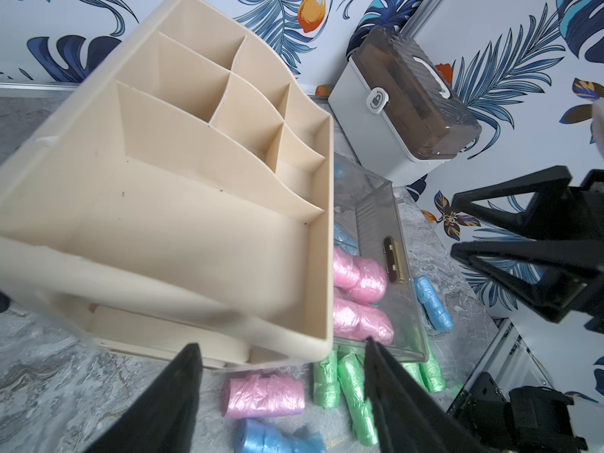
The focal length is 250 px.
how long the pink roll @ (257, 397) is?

107 millimetres

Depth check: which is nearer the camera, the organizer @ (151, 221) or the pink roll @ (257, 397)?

the organizer

